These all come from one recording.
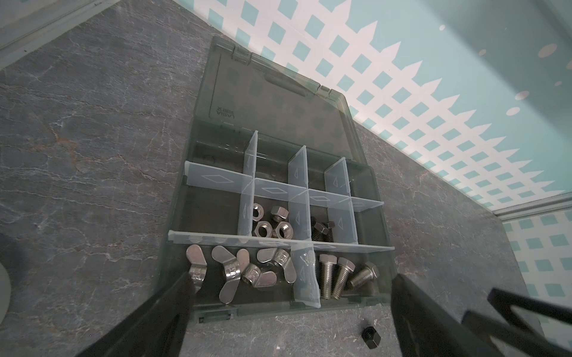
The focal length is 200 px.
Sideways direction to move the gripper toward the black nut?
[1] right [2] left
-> [1]
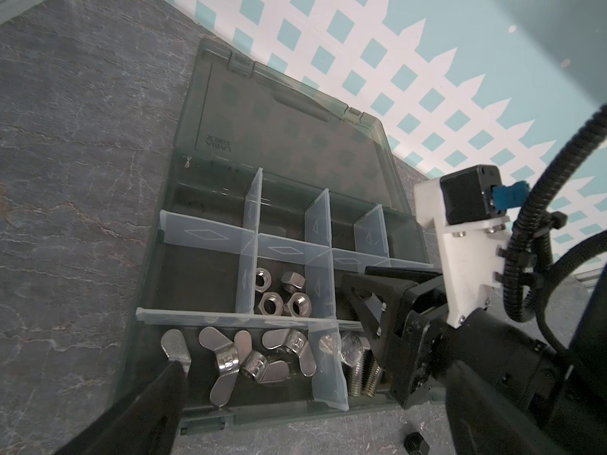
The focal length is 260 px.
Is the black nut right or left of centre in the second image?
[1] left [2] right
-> [2]
